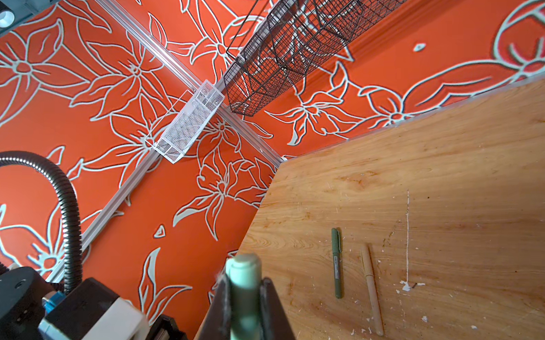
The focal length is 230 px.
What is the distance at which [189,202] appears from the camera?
805 mm

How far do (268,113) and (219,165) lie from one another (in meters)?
0.27

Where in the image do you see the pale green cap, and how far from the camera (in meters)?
[242,265], 0.089 meters

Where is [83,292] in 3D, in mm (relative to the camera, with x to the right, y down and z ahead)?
(-111, 68, 128)

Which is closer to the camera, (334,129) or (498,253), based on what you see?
(498,253)

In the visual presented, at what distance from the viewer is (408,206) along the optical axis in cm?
46.3

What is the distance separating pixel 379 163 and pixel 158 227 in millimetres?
670

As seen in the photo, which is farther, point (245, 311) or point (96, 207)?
point (96, 207)

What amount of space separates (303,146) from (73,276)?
2.653ft

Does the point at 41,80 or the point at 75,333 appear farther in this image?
the point at 41,80

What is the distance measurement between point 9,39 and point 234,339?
98.2 cm

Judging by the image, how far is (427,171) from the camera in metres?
0.48

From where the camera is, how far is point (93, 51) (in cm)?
69.4

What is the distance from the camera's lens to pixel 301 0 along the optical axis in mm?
489

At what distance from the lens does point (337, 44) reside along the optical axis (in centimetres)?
54.2

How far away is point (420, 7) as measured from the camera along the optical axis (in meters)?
0.44

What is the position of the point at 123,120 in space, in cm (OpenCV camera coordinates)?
(-50.0, -15.5, 71.8)

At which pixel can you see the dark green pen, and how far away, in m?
[337,262], 0.490 m

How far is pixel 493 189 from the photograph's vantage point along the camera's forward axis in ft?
1.25
